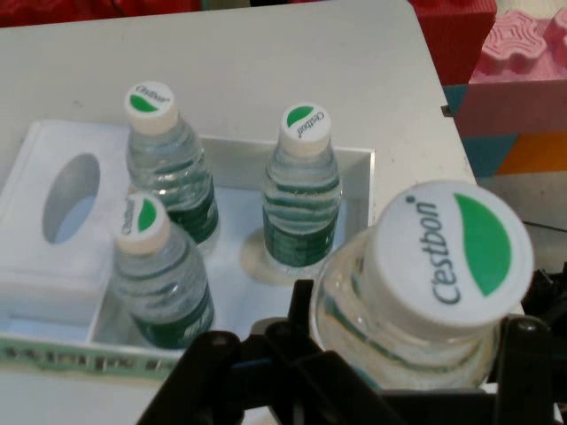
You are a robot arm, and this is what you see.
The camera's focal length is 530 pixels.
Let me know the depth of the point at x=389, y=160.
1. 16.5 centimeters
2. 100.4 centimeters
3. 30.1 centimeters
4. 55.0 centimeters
4
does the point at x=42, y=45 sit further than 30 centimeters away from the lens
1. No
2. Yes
2
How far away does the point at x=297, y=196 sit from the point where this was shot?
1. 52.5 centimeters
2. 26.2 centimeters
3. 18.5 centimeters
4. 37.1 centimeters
4
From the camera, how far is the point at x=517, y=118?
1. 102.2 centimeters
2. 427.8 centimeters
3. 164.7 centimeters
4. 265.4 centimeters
1
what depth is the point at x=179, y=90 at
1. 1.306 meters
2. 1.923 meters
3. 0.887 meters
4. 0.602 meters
4
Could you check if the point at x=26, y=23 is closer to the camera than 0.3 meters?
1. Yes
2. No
2
